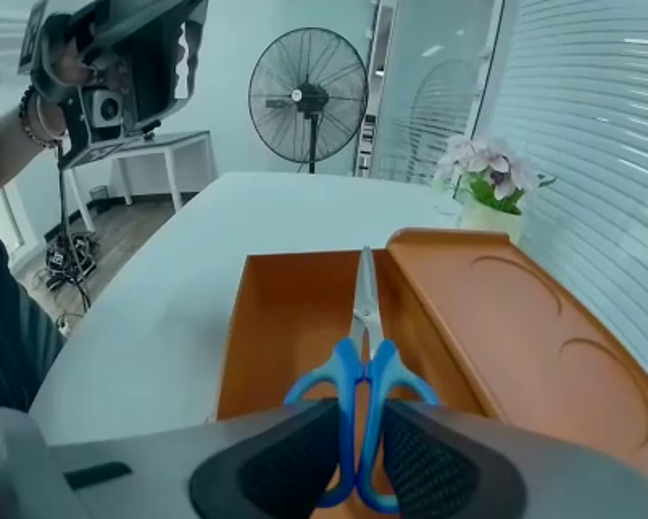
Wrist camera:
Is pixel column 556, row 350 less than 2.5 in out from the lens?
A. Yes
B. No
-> B. No
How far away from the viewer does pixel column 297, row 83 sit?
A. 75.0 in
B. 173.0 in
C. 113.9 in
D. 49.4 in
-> D. 49.4 in
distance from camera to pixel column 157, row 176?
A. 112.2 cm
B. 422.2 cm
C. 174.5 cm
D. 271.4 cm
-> D. 271.4 cm
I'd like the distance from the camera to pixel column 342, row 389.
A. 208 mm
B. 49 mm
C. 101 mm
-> C. 101 mm
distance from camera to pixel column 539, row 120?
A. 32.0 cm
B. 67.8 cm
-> A. 32.0 cm
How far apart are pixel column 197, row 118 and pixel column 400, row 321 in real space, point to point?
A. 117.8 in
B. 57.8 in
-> A. 117.8 in
